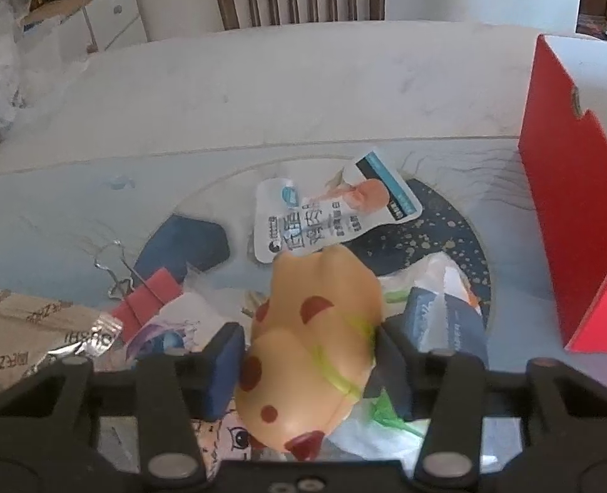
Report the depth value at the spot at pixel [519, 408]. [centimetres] It's roughly 8.4 cm from the lens.
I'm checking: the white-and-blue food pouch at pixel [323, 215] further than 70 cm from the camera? Nope
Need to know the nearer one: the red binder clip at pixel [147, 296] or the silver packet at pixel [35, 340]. The silver packet is nearer the lens.
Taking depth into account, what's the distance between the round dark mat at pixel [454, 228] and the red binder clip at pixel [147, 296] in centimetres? Close to 21.5 cm.
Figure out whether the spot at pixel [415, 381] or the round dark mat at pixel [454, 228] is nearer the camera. The spot at pixel [415, 381] sits closer.
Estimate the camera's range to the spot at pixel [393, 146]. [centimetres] It's roughly 39.5 cm from the lens.
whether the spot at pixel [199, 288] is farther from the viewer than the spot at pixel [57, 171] Nope
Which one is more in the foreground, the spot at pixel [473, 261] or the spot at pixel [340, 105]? Closer: the spot at pixel [473, 261]
